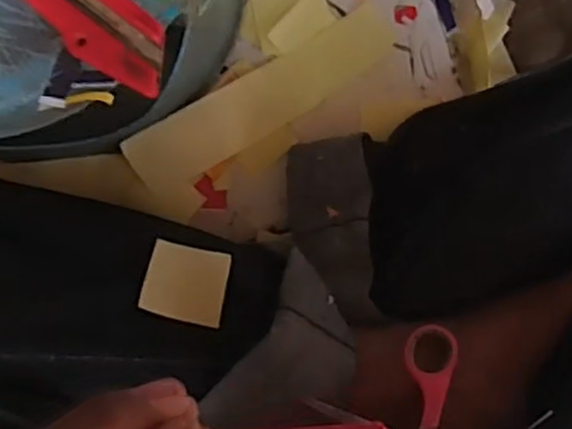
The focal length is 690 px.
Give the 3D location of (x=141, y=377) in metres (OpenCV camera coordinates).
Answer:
(-0.073, 0.084, 0.380)

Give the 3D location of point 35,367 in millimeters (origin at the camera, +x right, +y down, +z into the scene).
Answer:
(-121, 75, 370)

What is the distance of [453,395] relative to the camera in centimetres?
38.3

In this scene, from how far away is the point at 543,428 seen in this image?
1.173 ft

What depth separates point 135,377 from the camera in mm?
379

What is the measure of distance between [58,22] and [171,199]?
18.7 centimetres

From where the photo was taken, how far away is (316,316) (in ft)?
1.274

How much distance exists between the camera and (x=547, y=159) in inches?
16.03

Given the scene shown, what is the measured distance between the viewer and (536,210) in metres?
0.404

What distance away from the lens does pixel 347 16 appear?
47.6 cm

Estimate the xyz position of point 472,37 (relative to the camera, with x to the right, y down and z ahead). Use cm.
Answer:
(16.3, -15.4, 57.1)

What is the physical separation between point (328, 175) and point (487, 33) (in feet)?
0.772

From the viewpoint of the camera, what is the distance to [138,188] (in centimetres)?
48.7

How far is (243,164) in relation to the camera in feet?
1.600

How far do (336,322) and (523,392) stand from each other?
11.2 cm
